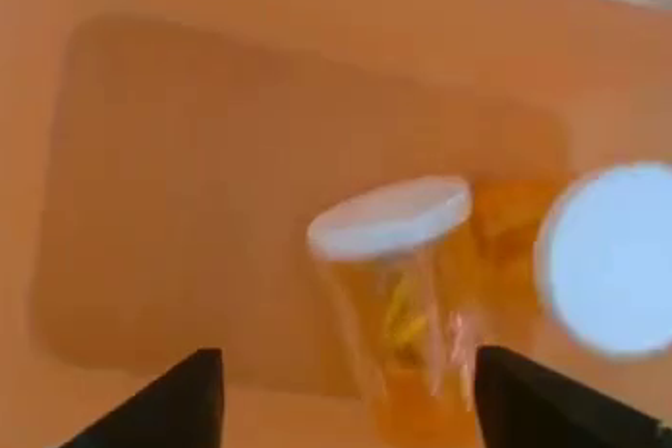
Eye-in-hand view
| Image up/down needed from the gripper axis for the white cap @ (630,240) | up |
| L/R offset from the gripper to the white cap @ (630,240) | 6.2 cm right |
